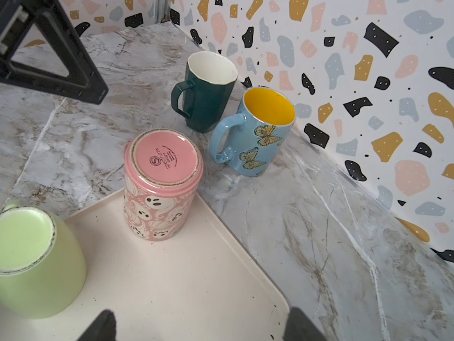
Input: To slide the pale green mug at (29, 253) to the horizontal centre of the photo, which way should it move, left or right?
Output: Right
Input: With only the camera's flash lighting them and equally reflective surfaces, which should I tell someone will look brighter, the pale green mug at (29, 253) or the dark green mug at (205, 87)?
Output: The pale green mug
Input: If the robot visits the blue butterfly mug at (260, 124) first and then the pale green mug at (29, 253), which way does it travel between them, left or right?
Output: Left
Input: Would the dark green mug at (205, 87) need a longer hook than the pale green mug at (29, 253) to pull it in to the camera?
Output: Yes
